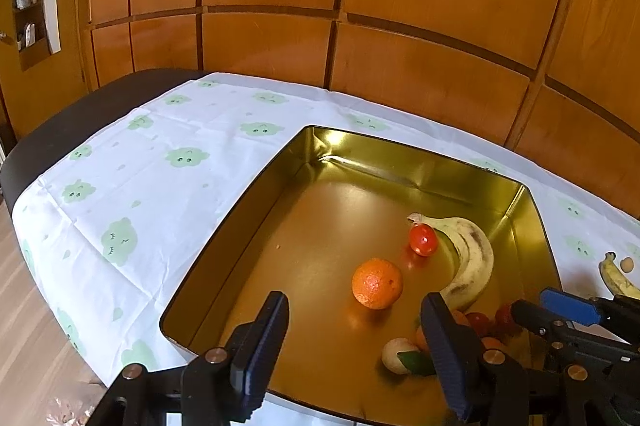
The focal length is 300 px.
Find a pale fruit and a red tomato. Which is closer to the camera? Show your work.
Pale fruit: pixel (391, 353), depth: about 18.5 cm
Red tomato: pixel (423, 240), depth: about 26.1 cm
Depths: 18.5 < 26.1
Closer to the camera: pale fruit
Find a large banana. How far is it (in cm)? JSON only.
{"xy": [473, 264], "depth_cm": 24.4}
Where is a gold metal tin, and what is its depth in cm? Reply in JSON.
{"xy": [240, 240], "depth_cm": 24.0}
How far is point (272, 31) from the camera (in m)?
0.527
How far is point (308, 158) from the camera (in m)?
0.354
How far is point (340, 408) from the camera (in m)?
0.171
